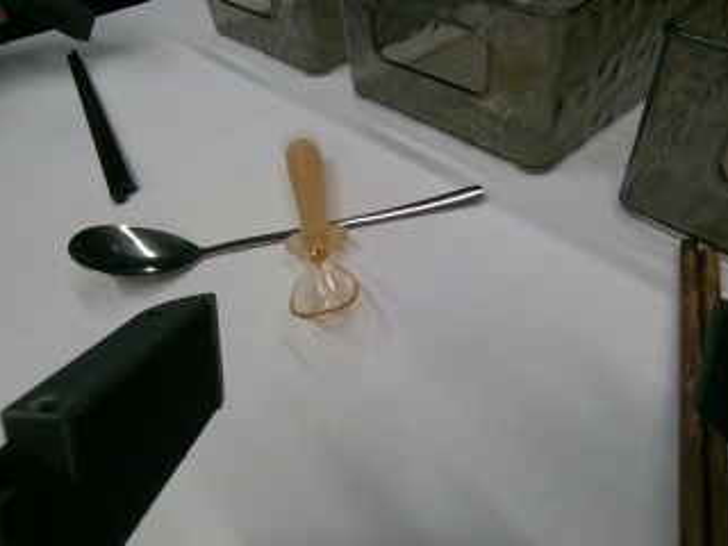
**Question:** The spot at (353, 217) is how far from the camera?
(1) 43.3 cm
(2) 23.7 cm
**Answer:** 2

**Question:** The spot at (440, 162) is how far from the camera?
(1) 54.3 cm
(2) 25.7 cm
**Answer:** 2

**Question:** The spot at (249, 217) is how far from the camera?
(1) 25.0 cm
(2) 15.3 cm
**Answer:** 1

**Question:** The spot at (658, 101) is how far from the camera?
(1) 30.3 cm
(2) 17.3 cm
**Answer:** 2

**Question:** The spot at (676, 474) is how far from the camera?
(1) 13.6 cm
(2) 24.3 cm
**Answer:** 1

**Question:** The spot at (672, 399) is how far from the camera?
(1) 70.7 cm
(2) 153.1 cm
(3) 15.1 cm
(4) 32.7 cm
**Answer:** 3

